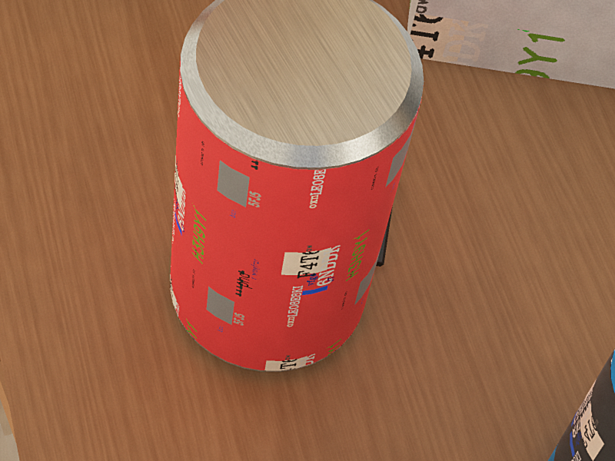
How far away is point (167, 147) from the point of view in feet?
1.67

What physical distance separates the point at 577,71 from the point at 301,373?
0.549 feet

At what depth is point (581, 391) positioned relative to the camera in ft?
1.55

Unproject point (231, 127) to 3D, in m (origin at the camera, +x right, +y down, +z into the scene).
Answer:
(-0.020, -0.027, 0.366)

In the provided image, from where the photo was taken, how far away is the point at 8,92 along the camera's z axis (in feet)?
1.69

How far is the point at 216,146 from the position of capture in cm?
37.1

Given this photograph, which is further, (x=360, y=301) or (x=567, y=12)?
(x=567, y=12)

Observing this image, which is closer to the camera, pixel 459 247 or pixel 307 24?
pixel 307 24

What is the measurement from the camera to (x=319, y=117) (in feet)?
1.21

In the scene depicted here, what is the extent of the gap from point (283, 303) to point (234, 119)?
3.02 inches

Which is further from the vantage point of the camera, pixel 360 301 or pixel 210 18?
pixel 360 301

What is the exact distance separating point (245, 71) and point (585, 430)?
14.3 centimetres

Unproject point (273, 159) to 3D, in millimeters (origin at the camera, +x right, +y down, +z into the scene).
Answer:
(-9, -18, 364)

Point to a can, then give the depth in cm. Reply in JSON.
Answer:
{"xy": [287, 173], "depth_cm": 36.7}

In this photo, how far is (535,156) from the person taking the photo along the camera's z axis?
1.721 feet

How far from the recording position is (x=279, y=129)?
0.37 metres

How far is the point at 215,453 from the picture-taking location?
44.7 cm

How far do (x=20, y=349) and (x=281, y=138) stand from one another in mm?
143
